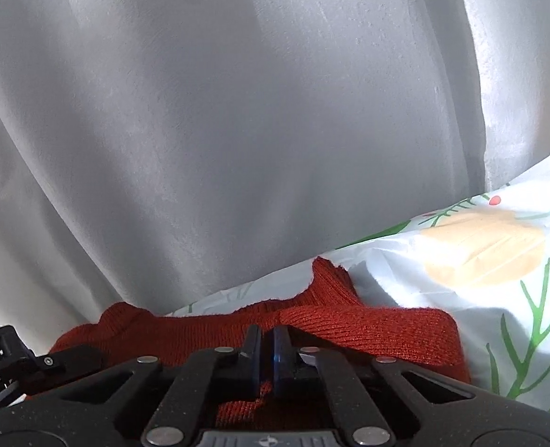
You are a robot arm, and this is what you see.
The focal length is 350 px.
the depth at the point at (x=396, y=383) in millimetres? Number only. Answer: 72
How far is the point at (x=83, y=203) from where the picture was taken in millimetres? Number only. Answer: 279
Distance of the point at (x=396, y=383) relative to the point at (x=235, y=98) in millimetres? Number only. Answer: 220
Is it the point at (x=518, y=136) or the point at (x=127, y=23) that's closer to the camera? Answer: point at (x=127, y=23)
